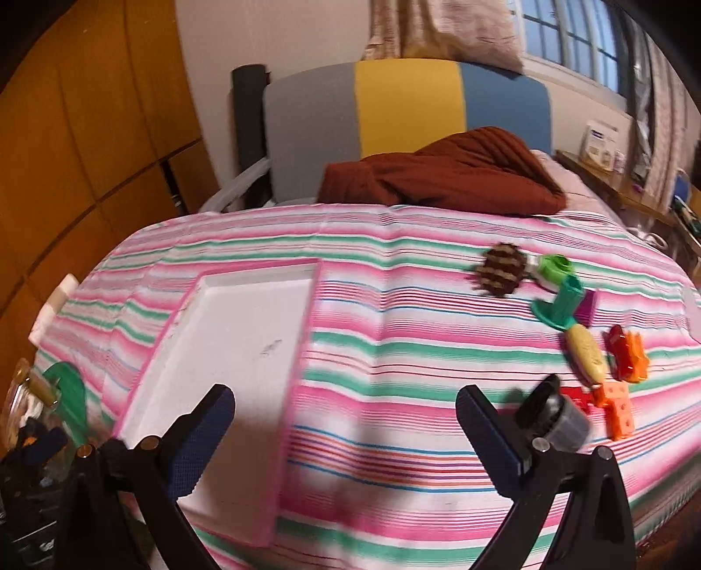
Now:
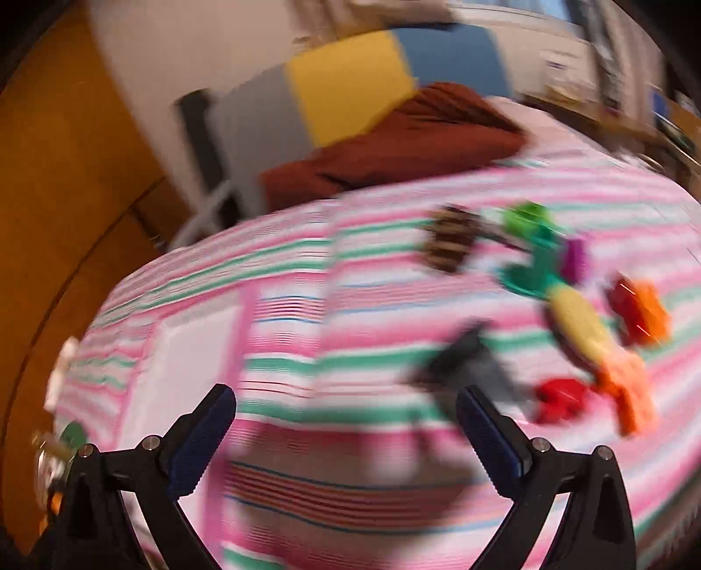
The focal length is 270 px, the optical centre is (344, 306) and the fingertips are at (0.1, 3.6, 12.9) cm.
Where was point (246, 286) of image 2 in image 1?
[309, 264]
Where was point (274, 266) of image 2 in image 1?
[339, 253]
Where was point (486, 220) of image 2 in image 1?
[529, 261]
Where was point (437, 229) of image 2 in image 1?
[493, 258]
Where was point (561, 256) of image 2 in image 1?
[578, 302]
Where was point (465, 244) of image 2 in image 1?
[516, 277]
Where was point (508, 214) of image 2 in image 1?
[544, 260]
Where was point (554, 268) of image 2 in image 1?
[572, 310]
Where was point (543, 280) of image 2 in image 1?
[564, 317]
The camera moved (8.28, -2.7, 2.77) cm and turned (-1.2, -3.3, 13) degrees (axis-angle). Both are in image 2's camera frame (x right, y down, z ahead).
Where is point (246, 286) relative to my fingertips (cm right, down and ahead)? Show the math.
In image 1: (309, 264)
Lens distortion: too large to triangulate
Estimated depth: about 29.7 cm
Right of the camera: about -11.4 cm
Down from the camera: about -2.3 cm
From the fingertips = (right, down, depth) - fingertips = (-11.4, -2.3, 29.7) - (0.1, 3.6, 12.9) = (-11.5, -5.9, 16.8) cm
Would closing now pinch that exact spot? no
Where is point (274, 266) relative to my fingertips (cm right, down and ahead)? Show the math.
In image 1: (339, 253)
Lens distortion: small
With the camera's turn undone = (339, 253) rotated by (1.2, 3.3, -13) degrees = (342, 248)
Shift in x = 342 - 274 = 68 px
Pixels from centre = 342 - 344 = -2 px
Depth = (focal length * move right - pixels from centre * move ahead) / shift = (270 * 8.28 - (-2) * 2.77) / 68 = (2235.6 - (-5.54)) / 68 = 2241.14 / 68 = 33.0 cm
Right of the camera: about -9.0 cm
Down from the camera: about -5.0 cm
From the fingertips = (right, down, depth) - fingertips = (-9.0, -5.0, 33.0) - (0.1, 3.6, 12.9) = (-9.1, -8.6, 20.1) cm
Would closing now pinch that exact spot? no
